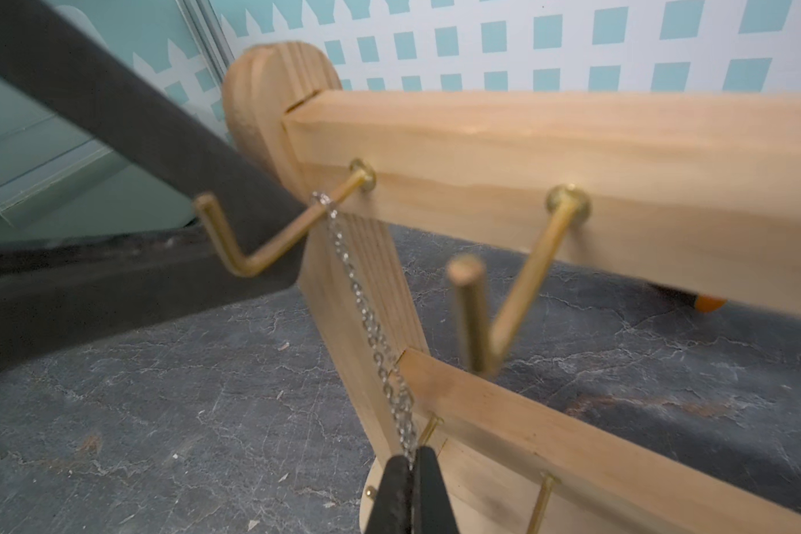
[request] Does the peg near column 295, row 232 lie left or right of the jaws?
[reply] left
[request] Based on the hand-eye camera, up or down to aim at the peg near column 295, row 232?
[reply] up
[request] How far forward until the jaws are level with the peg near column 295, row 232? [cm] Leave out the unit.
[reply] 0.9
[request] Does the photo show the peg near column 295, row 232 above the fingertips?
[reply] yes
